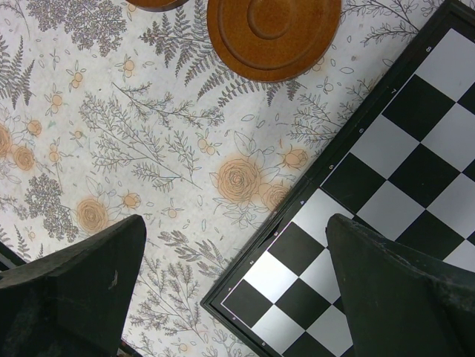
To center the gripper on the black-and-white chessboard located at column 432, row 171, go left or right?
=> right
How deep is the black-and-white chessboard relative to the fingertips, in the gripper's pointing direction, in cm? No need to be exact. Just the number.
=> 8
